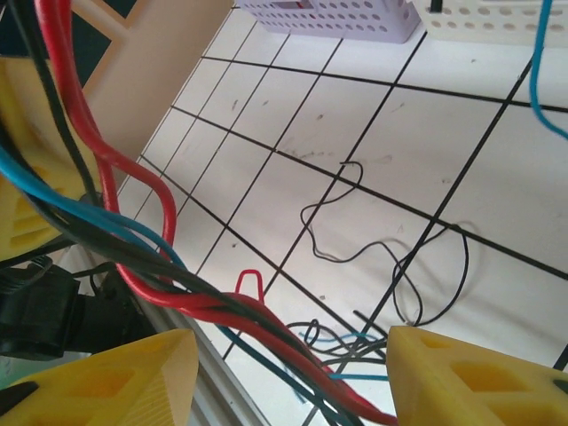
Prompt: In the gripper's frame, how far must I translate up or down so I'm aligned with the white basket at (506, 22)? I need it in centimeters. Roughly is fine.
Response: 9 centimeters up

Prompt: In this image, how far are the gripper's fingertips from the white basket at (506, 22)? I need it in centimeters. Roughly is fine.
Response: 27 centimeters

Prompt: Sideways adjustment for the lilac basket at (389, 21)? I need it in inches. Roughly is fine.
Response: 4 inches right

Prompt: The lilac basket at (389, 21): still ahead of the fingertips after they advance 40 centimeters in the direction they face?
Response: no

